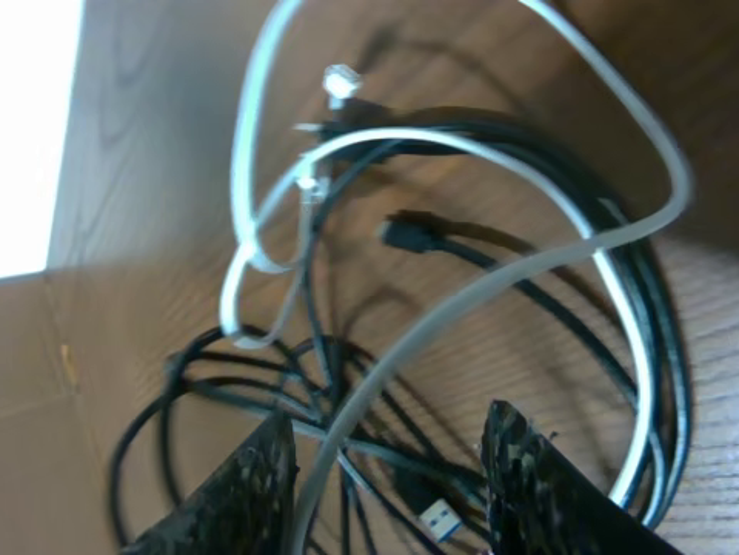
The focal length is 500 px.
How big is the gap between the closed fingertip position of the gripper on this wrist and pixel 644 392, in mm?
82

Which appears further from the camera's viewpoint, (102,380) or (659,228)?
(102,380)

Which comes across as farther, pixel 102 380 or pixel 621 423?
pixel 102 380

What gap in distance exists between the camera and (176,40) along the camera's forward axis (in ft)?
1.033

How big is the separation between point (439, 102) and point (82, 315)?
667 millimetres

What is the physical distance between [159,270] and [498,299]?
0.331 metres

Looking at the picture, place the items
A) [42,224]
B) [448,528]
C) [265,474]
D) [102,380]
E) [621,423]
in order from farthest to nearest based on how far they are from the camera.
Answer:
[42,224] → [102,380] → [621,423] → [265,474] → [448,528]

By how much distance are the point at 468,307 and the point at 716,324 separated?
0.077 metres

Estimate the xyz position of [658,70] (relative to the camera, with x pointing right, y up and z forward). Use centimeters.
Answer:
(7.2, 5.1, 12.1)

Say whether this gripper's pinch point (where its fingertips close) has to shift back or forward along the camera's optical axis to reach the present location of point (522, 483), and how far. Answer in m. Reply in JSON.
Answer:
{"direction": "back", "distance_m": 0.019}

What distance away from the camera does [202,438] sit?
419 mm

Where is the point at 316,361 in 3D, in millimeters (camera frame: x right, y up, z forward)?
(-28, -44, 264)

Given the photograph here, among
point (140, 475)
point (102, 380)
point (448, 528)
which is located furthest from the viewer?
point (102, 380)

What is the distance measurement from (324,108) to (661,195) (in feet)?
0.468

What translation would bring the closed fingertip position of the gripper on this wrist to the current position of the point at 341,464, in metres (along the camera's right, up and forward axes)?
(-0.016, -0.062, 0.163)

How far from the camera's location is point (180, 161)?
0.344m

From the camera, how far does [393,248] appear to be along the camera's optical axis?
204mm

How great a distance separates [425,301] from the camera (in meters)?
0.197

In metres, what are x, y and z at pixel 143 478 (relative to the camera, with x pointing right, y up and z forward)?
(-0.269, -0.240, 0.597)

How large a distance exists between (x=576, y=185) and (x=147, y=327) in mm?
435

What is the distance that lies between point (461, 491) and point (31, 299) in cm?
87.4

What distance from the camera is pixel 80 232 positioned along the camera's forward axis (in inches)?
23.61

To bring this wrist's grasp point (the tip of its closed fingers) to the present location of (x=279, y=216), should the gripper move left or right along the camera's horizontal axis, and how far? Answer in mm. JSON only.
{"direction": "left", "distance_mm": 49}

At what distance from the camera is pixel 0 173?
1.985 ft

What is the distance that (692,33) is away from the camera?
115 millimetres

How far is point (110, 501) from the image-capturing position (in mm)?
778

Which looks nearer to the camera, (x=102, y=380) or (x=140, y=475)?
(x=140, y=475)
